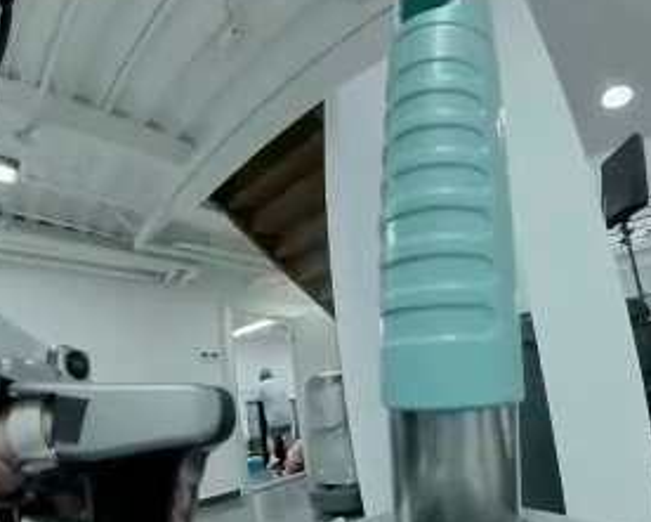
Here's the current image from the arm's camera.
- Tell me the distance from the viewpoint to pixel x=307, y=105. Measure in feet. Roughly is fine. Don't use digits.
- Six feet.
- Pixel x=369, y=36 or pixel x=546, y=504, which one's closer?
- Pixel x=546, y=504.
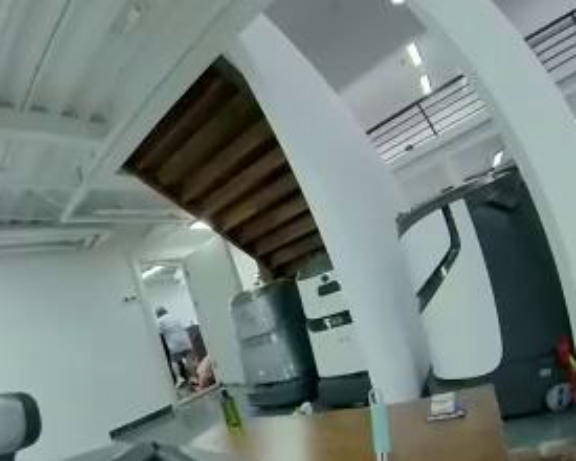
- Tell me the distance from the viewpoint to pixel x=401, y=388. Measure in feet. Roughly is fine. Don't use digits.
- Five feet.
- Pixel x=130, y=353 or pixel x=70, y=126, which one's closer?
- Pixel x=70, y=126.
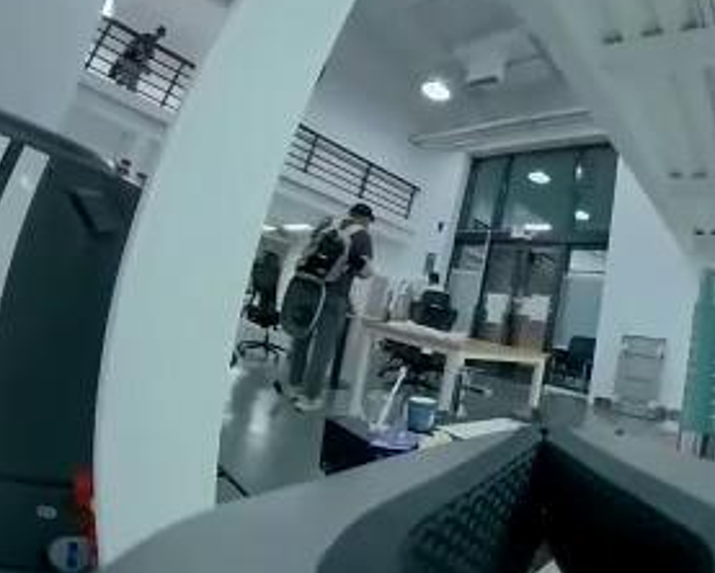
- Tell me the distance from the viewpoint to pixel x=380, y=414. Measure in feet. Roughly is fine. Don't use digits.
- Three feet.
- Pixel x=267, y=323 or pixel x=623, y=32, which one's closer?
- Pixel x=623, y=32.
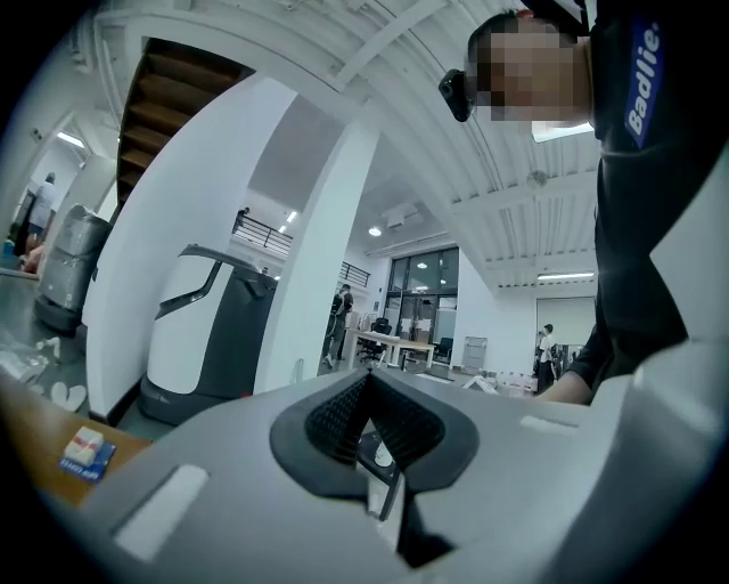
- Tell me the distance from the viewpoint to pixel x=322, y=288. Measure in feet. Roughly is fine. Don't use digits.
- Two feet.
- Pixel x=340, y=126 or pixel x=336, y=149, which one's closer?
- Pixel x=336, y=149.
